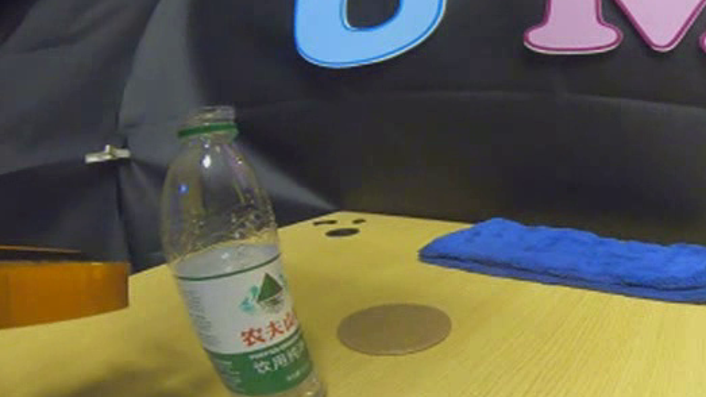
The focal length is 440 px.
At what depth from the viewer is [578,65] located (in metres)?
0.53

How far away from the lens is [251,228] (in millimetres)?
241

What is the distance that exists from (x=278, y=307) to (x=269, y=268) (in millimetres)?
27

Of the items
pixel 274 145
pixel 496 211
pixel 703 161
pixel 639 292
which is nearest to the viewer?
pixel 639 292

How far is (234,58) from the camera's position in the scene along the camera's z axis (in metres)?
0.94

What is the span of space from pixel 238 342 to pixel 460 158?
21.19 inches

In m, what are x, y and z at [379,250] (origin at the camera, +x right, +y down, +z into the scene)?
(0.040, 0.084, 0.640)

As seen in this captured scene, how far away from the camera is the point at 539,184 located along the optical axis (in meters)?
0.63

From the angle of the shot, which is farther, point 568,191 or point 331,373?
point 568,191

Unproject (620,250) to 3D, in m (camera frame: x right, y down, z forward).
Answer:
(0.325, 0.062, 0.472)

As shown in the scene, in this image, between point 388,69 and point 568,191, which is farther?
point 388,69

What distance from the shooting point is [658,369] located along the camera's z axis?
24.3cm

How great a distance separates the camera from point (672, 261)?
409 mm

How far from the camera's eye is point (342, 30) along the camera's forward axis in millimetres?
726

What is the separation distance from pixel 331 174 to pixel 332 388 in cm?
63.6

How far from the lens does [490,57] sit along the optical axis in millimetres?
599

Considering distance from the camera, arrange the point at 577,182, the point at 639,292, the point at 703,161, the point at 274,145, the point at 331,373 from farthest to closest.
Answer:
the point at 274,145 → the point at 577,182 → the point at 703,161 → the point at 639,292 → the point at 331,373

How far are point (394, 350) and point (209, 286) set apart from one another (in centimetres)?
18.2

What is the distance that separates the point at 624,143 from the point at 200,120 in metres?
0.53

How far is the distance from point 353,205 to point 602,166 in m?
0.49

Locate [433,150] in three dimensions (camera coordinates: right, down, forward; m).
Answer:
(0.129, -0.090, 0.725)

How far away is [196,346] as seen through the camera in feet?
1.33

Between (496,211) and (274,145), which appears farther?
(274,145)
